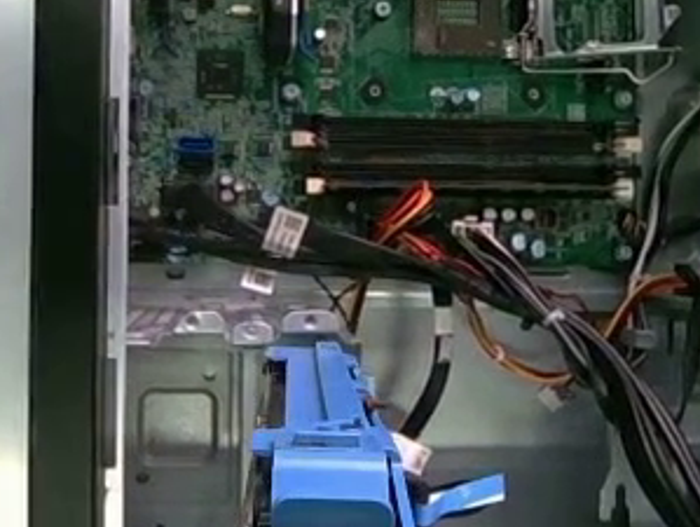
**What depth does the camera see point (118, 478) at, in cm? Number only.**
27.1

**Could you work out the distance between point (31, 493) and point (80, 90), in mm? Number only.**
115

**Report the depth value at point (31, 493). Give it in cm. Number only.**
25.8

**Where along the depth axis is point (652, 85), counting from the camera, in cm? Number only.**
45.8

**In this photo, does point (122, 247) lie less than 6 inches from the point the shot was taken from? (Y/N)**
N

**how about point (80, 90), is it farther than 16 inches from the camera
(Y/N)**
N

